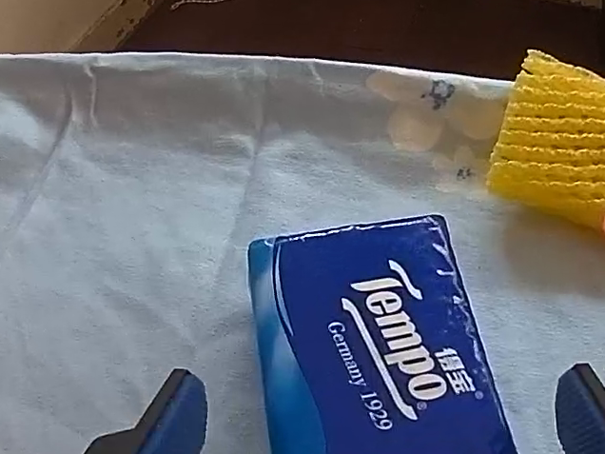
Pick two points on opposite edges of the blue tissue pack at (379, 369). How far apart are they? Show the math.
Actual size: about 5.1 cm
Endpoints: (264, 392), (483, 350)
Size in pixels = sqrt((483 - 264)^2 + (392 - 350)^2) = 223 px
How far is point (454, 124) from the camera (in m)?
0.202
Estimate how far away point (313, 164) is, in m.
0.200
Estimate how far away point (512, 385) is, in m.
0.154
